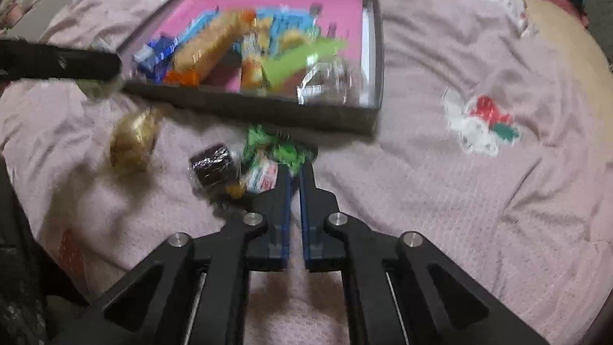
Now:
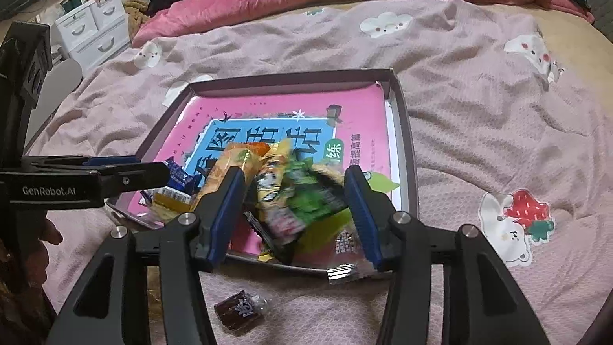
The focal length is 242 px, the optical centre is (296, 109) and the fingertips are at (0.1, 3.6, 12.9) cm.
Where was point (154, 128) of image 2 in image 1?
[148, 19]
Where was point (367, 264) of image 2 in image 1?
[333, 89]
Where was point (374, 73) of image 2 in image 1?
out of view
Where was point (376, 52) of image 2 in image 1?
out of view
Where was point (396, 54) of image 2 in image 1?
out of view
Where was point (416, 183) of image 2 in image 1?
[384, 63]
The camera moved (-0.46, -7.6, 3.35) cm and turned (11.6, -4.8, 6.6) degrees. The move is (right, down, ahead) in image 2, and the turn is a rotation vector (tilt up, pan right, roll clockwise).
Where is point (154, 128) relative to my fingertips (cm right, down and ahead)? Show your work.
In image 1: (148, 19)
Lens distortion: too large to triangulate
Estimated depth ~ 28.6 cm
Right of the camera ~ -19.2 cm
Down from the camera ~ 2.6 cm
Offset = (right, down, depth) - fingertips = (-19.2, 2.6, 28.6) - (0.1, 3.6, 12.9) = (-19.3, -1.0, 15.7) cm
Between the fingers? no
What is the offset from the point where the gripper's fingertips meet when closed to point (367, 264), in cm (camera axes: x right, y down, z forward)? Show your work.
In image 1: (333, 89)
Lens distortion: too large to triangulate
Estimated depth ~ 11.7 cm
Right of the camera ~ 4.2 cm
Down from the camera ~ 9.1 cm
Offset = (right, down, depth) - fingertips = (4.2, 9.1, 11.7) - (0.1, 3.6, 12.9) = (4.1, 5.5, -1.2) cm
Between the fingers? no
